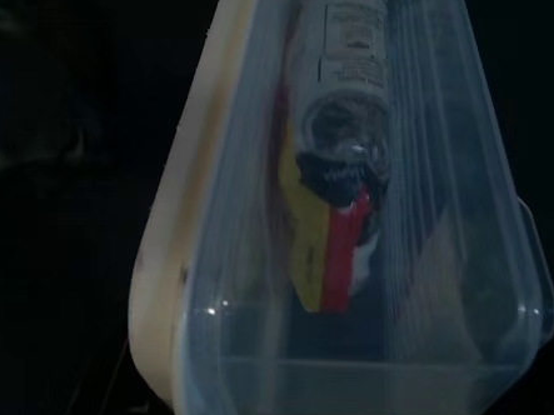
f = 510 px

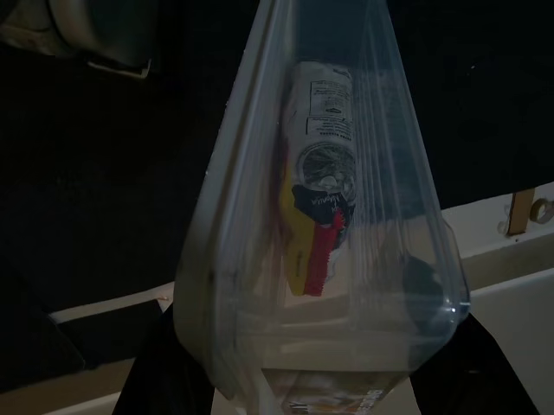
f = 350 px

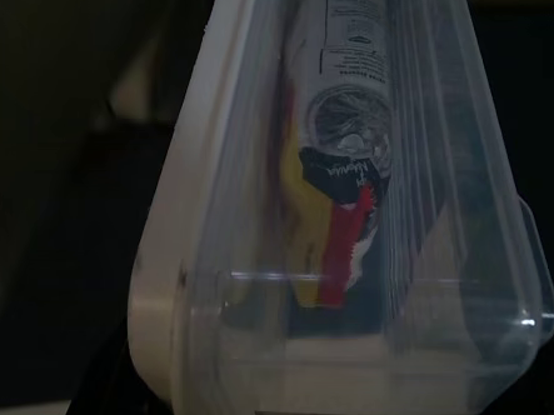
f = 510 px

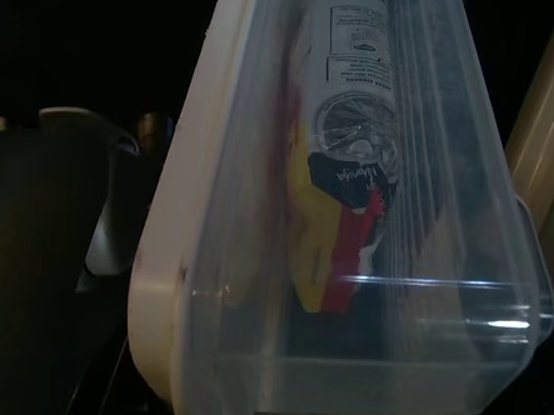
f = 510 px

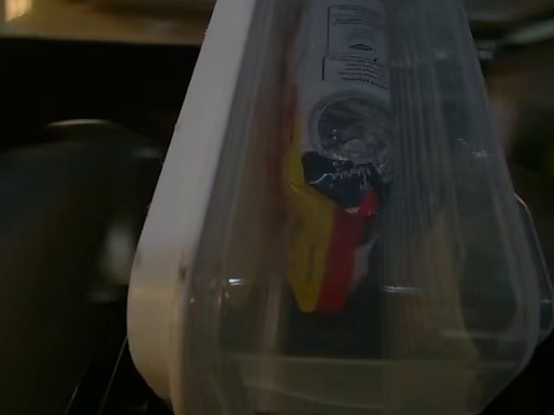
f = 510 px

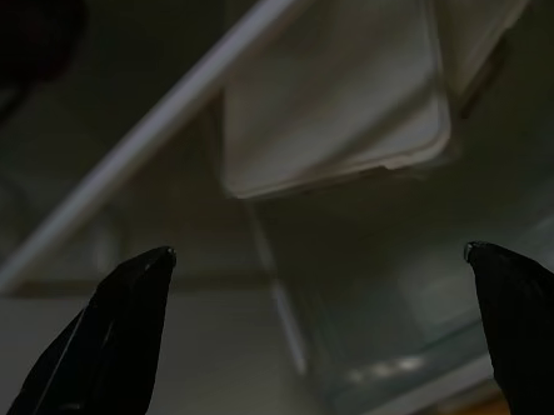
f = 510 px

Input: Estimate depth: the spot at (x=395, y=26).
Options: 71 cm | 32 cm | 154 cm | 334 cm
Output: 32 cm
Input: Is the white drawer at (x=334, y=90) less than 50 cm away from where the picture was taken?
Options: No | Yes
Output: Yes
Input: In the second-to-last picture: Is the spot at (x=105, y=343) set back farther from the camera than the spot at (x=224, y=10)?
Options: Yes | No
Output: No
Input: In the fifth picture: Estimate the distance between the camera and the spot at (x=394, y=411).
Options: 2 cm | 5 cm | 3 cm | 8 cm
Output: 8 cm
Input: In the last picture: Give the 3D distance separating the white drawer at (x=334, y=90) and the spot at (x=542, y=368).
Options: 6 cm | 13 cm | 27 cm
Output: 27 cm
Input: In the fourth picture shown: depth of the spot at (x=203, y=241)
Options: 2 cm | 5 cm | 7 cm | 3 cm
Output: 7 cm
